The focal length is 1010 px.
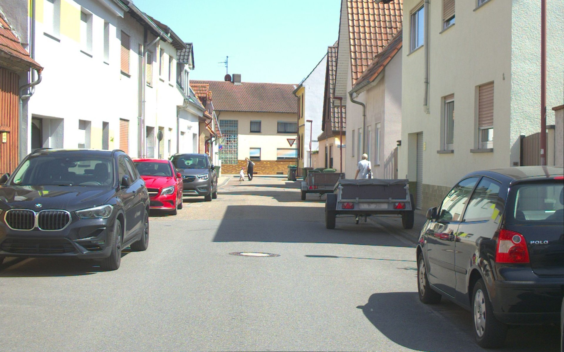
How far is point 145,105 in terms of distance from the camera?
3613 cm

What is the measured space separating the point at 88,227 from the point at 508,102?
343 inches

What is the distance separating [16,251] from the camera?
12.5 m

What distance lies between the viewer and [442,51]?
81.1 ft

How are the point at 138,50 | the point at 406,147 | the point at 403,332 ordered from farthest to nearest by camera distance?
1. the point at 138,50
2. the point at 406,147
3. the point at 403,332

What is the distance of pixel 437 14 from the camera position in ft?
82.5

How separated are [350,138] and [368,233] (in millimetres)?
33512

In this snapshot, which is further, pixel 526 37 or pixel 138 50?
pixel 138 50

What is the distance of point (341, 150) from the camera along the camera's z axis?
178 feet

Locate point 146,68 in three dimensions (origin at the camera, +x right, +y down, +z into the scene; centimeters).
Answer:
(-479, -370, 3605)

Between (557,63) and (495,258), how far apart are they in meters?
10.0

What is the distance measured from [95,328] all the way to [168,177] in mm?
17112

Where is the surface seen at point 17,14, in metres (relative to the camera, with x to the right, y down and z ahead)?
(-5.53, -3.31, 21.19)

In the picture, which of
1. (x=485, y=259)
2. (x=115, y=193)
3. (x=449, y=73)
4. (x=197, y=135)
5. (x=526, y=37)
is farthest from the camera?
(x=197, y=135)

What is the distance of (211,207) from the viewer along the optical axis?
94.9 feet

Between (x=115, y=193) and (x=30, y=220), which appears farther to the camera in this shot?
(x=115, y=193)

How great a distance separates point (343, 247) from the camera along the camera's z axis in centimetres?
1722

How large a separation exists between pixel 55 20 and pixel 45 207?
11.5 meters

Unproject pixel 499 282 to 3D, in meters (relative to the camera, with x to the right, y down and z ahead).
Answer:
(1.71, 0.85, 7.87)

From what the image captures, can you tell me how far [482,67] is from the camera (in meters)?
20.2

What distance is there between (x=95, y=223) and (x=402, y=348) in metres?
5.63

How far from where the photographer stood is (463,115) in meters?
21.9

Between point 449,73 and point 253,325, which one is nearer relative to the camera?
point 253,325
